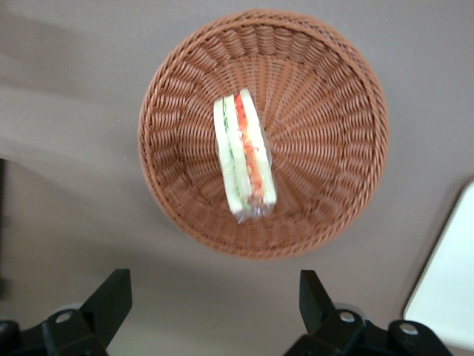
**in my own camera frame should I move up or down so I'm pointing straight at the sandwich at (244,156)**
up

**How far must you still advance to be level with the basket at (326,90), in centimeters? Just the number.**
21.6

**In the wrist view, how should the gripper be shifted to sit in line with the basket at (326,90), in centimeters?**
12.2 to the right and 13.2 up

**State the lateral offset of the sandwich at (244,156) with respect to the gripper tips. Report lengths in centimeters.**
1.9 to the right

**How far forward until the jaws are level with the sandwich at (244,156), in centimeters? Just the number.**
14.5

